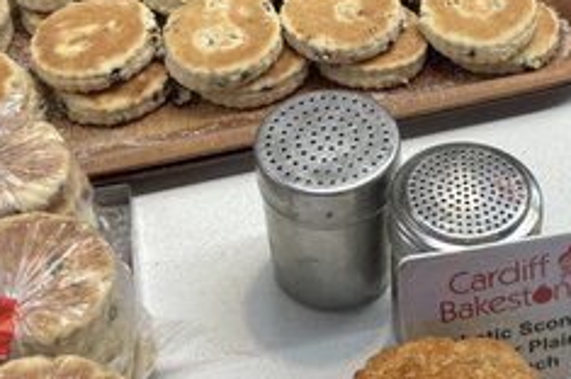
the perforated shaker lid at (462, 198) longest dimension:
0.07 m.
real length of the metal sugar shaker at (329, 195):
0.10 m.
range to the white price label at (521, 297):
0.64 m.
